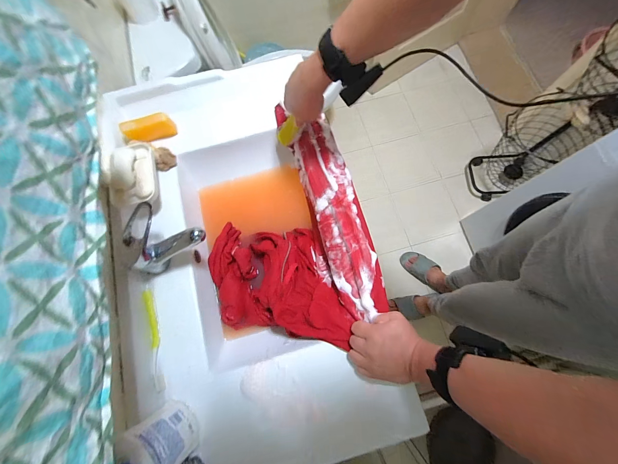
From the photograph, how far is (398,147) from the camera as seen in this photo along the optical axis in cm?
151.7

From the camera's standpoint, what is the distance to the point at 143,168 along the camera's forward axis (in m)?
0.54

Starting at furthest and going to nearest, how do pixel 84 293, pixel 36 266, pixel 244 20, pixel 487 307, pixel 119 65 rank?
1. pixel 244 20
2. pixel 119 65
3. pixel 487 307
4. pixel 84 293
5. pixel 36 266

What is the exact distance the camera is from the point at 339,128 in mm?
1488

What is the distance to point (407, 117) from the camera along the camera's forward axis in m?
1.52

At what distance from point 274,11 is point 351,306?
1447 mm

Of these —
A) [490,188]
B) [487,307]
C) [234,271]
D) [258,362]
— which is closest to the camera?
[258,362]

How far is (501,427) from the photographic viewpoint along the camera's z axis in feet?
0.84

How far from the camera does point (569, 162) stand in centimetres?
80.4

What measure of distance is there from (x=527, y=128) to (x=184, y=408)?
1688mm

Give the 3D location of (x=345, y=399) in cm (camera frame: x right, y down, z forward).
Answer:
(6.3, 29.1, 46.3)

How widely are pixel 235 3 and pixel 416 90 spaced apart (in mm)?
1007

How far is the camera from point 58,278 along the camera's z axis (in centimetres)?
20.3

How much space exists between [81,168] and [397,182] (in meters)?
1.45

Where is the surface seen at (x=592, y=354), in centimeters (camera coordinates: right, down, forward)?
(50.6, 21.8, 47.3)

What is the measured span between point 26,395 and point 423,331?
132.4cm

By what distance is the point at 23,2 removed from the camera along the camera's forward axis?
222mm

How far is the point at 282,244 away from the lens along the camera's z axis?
571mm

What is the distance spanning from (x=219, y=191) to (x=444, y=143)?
1377 millimetres

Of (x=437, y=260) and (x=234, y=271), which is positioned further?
(x=437, y=260)

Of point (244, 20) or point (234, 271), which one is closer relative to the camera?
point (234, 271)

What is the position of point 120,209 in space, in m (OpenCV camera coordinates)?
(-0.358, -0.043, 0.503)
